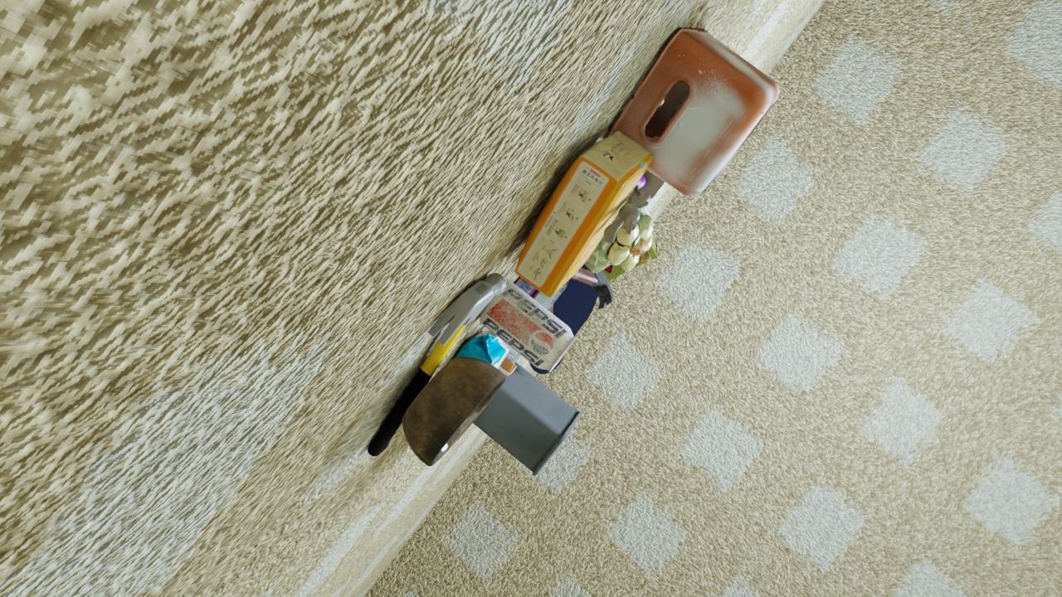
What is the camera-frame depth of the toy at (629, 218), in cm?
100.6
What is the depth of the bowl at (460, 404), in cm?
104.6
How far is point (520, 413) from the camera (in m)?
1.36
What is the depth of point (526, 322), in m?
1.10
